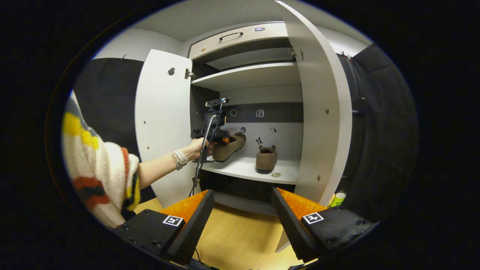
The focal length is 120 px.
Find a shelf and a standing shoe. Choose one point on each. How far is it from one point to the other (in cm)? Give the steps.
Shelf: at (243, 170), depth ≈ 47.6 cm
Standing shoe: at (266, 159), depth ≈ 46.4 cm
Difference across the image ≈ 10.5 cm
Depth difference = 47.6 − 46.4 = 1.2 cm
Total distance = √(difference across the image² + depth difference²) = √(10.5² + 1.2²) = 10.6 cm
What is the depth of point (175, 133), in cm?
44.9
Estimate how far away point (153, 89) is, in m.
0.322
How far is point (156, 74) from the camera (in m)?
0.312
